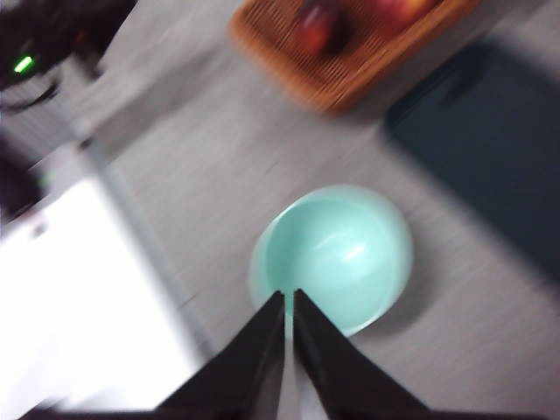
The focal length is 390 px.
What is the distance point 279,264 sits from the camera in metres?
0.35

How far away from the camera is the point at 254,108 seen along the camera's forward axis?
0.48m

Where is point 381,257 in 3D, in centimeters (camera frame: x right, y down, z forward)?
(8.2, 4.2, 34.1)

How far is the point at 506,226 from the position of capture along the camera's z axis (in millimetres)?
341

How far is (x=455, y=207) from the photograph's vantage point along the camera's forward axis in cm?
36.4

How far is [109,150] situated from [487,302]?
0.46 metres

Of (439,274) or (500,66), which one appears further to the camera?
(500,66)

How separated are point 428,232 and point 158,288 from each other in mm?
270

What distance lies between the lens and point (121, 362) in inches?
14.86

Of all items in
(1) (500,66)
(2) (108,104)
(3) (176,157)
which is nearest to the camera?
(1) (500,66)

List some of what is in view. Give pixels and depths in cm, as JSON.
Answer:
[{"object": "teal bowl", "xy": [337, 257], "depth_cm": 36.6}, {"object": "plum", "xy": [312, 30], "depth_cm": 42.8}]

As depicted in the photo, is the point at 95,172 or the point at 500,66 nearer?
the point at 500,66

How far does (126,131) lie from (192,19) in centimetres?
20.1

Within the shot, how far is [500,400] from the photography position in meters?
0.29

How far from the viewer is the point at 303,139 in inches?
17.31

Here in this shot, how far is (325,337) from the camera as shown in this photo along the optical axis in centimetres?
9.0

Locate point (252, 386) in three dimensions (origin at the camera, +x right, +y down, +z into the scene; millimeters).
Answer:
(-6, 33, 72)

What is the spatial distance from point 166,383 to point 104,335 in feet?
0.29
